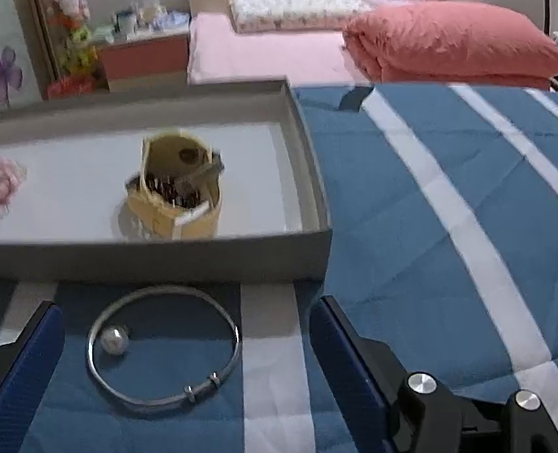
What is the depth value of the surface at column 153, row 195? 0.215m
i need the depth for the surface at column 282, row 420 0.151m
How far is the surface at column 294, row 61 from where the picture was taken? 1.336m
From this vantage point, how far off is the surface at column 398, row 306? 0.196m
